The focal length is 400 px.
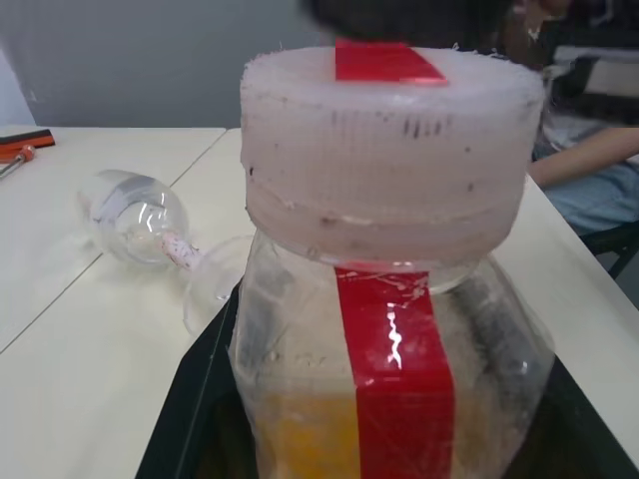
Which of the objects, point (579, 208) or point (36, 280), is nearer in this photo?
point (36, 280)

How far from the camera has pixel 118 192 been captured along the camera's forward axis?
0.26m

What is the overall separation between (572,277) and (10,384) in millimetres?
358

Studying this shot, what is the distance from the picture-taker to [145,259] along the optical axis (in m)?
0.27

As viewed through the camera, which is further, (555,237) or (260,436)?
(555,237)

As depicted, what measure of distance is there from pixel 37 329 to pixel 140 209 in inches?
3.97

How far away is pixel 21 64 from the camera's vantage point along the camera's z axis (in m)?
0.66

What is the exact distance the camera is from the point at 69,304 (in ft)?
0.88

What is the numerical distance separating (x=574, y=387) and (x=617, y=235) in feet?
3.43

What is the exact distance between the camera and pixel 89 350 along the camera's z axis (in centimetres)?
23.6

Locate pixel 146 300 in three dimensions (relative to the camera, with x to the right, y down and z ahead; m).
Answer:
(-0.119, 0.040, 0.268)

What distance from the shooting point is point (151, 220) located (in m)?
0.27

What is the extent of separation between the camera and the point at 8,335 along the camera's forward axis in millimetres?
248

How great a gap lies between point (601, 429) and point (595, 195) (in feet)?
3.22

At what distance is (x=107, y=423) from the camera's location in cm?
19.5

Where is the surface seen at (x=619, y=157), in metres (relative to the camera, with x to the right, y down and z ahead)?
(0.628, -0.181, 0.820)

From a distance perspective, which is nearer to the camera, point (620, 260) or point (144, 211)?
point (144, 211)
